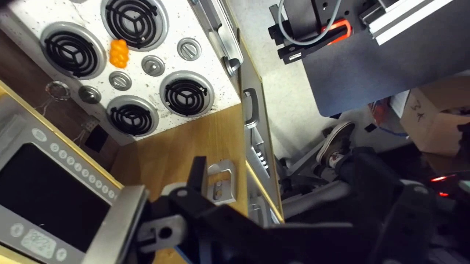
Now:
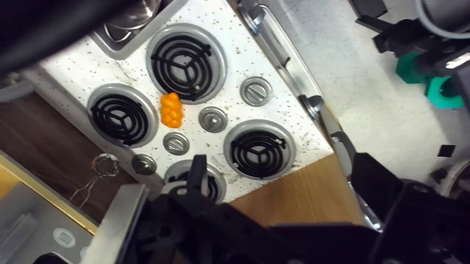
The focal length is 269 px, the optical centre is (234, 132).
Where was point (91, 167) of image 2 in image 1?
[45, 91]
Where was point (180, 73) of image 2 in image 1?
[129, 25]
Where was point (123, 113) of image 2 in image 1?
[75, 49]
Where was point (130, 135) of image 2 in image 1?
[79, 68]
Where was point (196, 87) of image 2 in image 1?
[142, 38]
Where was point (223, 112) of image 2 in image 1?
[162, 61]
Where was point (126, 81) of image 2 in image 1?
[80, 22]
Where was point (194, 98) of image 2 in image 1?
[139, 46]
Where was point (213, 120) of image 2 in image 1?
[153, 66]
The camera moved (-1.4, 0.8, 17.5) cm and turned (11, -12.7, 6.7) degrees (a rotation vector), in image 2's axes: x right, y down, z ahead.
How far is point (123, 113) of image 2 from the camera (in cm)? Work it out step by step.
Same point in image 1: (75, 49)
Lens distortion: small
Corrected for the turn = (75, 49) rotated by (-11, 12.7, -6.7) degrees = (146, 122)
Parallax in x = 146 - 123 = 23 px
Pixels from centre = 146 - 234 = -88 px
Depth = (focal length × move right - pixels from centre × move ahead) / parallax = (269 × (-1.4) - (-88) × 17.5) / 23 = (-376.6 - (-1540)) / 23 = 1163.4 / 23 = 50.6 cm
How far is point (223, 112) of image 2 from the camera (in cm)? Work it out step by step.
Same point in image 1: (162, 61)
Lens distortion: small
Corrected for the turn = (162, 61) rotated by (-11, 12.7, -6.7) degrees = (220, 121)
Parallax in y = 121 - 112 = 9 px, too small to triangulate
Depth ≈ 47.4 cm
